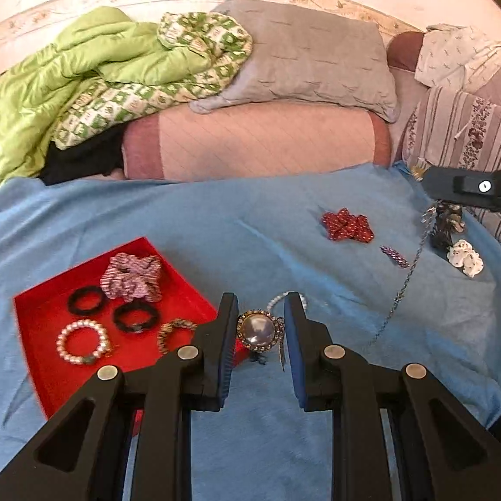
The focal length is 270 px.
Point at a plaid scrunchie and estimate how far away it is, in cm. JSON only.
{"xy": [132, 275], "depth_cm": 32.3}
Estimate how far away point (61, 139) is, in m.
0.508
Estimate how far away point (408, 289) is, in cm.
39.0
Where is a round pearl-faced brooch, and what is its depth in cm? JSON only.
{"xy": [258, 330], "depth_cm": 11.4}
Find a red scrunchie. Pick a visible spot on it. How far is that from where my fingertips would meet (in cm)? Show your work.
Where the fingertips would meet: at (261, 301), depth ≈ 13.1 cm
Red scrunchie: at (347, 226), depth ≈ 46.7 cm
Forward = object depth - fingertip depth = 46.7 - 13.1 = 33.6 cm
Right of the fingertips ≈ 15.5 cm
Down from the fingertips ≈ -4.4 cm
Distance = sqrt(forward^2 + right^2 + down^2) = sqrt(33.6^2 + 15.5^2 + (-4.4)^2) = 37.3 cm
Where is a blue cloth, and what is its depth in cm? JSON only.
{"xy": [220, 236], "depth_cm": 46.2}
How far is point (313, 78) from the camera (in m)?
0.643
